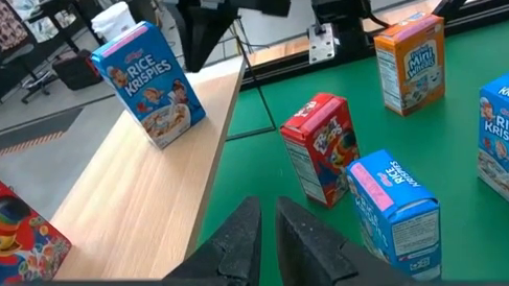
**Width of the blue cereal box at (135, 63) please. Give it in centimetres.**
7.0 cm.

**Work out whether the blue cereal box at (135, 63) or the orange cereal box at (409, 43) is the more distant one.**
The orange cereal box.

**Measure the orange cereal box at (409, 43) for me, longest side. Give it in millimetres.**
126 mm.

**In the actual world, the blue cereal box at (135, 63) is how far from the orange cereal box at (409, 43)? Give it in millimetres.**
339 mm.

